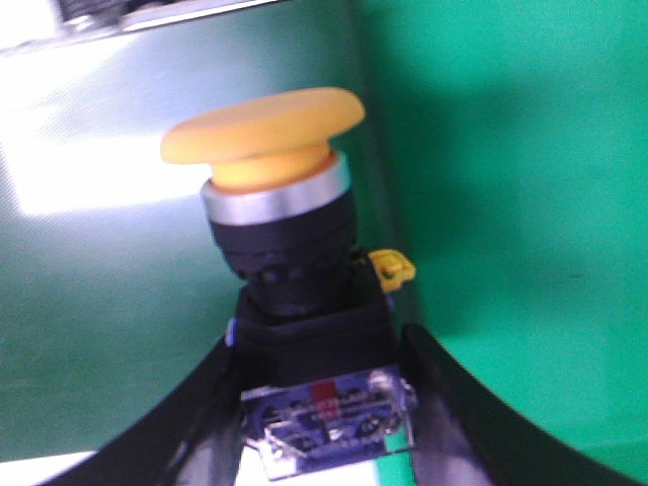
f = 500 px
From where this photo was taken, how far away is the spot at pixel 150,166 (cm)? ~17.0 centimeters
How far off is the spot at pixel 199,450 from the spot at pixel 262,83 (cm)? ~12.1 centimeters
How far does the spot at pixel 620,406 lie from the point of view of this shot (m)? ~0.260 meters
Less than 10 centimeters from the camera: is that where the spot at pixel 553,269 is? no
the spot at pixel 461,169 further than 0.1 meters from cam yes
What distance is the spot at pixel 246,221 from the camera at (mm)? ~93 millimeters
